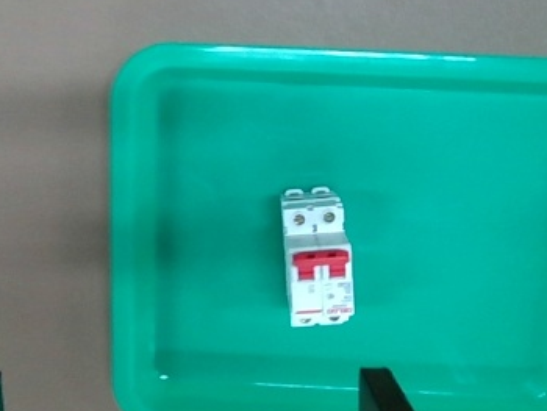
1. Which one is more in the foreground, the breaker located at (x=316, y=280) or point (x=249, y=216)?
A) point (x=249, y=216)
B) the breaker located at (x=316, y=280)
B)
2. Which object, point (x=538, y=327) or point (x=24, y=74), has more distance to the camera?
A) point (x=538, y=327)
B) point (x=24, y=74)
A)
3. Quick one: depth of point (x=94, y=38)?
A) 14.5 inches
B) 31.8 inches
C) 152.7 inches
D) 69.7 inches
A)
